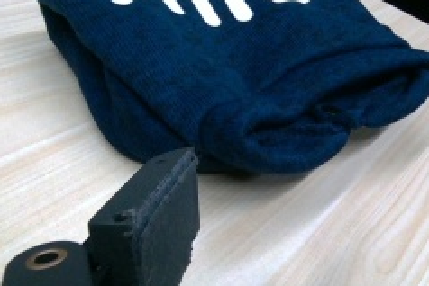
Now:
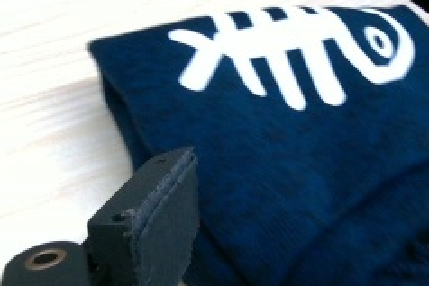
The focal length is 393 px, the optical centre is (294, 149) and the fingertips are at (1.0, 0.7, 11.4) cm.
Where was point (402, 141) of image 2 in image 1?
[302, 39]
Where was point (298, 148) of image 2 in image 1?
[216, 51]
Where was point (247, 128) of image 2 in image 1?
[169, 29]
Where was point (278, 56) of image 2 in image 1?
out of view
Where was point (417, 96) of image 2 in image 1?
[315, 10]
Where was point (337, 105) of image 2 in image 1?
[247, 20]
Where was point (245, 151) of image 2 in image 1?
[166, 42]
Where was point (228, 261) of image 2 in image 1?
[157, 118]
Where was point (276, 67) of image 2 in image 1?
out of view
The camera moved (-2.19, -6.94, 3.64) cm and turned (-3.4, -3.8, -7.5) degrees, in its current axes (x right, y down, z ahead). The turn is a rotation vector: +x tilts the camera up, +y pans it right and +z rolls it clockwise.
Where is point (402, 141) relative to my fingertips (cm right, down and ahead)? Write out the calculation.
In image 1: (302, 39)
Lens distortion: small
With the camera's turn undone = (302, 39) rotated by (3.4, 3.8, 7.5) degrees = (345, 17)
Shift in y = 17 - 141 = -124 px
Pixels from centre = 17 - 149 = -132 px
Depth = (focal length * move down - pixels from centre * move ahead) / shift = (393 * (-6.94) - (-132) * 3.64) / (-124) = (-2727.42 - (-480.48)) / (-124) = -2246.94 / (-124) = 18.1 cm
Right of the camera = (x - centre x) * depth / focal length = (402 - 294) * 18.1 / 393 = 5.0 cm
Down from the camera = (y - centre y) * depth / focal length = (141 - 149) * 18.1 / 393 = -0.4 cm
Offset = (right, down, depth) - fingertips = (5.0, -0.4, 18.1) - (1.0, 0.7, 11.4) = (4.0, -1.1, 6.7) cm
Is that point where the fingertips would close? no
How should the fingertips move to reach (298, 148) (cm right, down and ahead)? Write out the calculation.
In image 1: (216, 51)
Lens distortion: small
With the camera's turn undone = (216, 51) rotated by (3.4, 3.8, 7.5) degrees = (257, 19)
Shift in y = 19 - 148 = -129 px
Pixels from centre = 19 - 149 = -130 px
Depth = (focal length * move down - pixels from centre * move ahead) / shift = (393 * (-6.94) - (-130) * 3.64) / (-129) = (-2727.42 - (-473.2)) / (-129) = -2254.22 / (-129) = 17.5 cm
Right of the camera = (x - centre x) * depth / focal length = (298 - 294) * 17.5 / 393 = 0.2 cm
Down from the camera = (y - centre y) * depth / focal length = (148 - 149) * 17.5 / 393 = 0.0 cm
Offset = (right, down, depth) - fingertips = (0.2, 0.0, 17.5) - (1.0, 0.7, 11.4) = (-0.8, -0.7, 6.1) cm
Is that point where the fingertips would close? no
